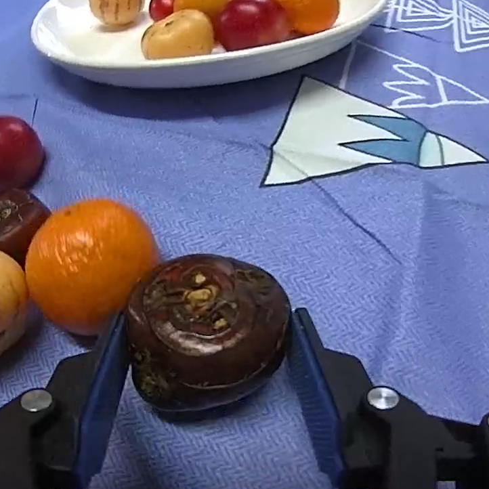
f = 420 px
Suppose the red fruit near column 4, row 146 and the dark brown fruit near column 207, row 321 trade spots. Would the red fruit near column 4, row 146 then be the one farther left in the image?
no
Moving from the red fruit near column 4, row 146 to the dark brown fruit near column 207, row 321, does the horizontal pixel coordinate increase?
yes
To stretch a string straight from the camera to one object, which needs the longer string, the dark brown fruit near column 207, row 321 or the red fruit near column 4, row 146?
the red fruit
